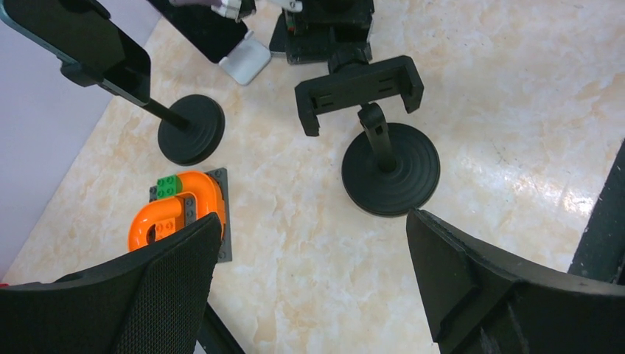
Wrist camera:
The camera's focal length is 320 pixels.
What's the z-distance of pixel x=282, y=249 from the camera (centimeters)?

39.4

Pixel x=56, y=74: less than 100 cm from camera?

yep

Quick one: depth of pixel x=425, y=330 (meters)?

0.324

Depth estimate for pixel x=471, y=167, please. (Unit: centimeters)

35.1

